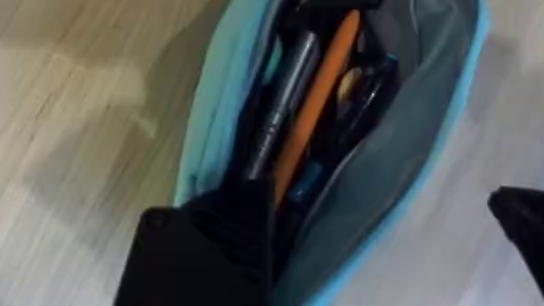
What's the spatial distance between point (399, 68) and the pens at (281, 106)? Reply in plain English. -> The actual distance between point (399, 68) and the pens at (281, 106) is close to 6.3 cm.
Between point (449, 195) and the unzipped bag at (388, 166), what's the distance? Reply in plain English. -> distance from point (449, 195) to the unzipped bag at (388, 166) is roughly 12.3 cm
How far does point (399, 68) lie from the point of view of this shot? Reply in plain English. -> Seen from the camera, point (399, 68) lies at a depth of 24.4 cm.
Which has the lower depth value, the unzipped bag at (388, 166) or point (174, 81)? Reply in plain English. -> Comparing the unzipped bag at (388, 166) and point (174, 81), the smaller distance from the camera belongs to the unzipped bag at (388, 166).
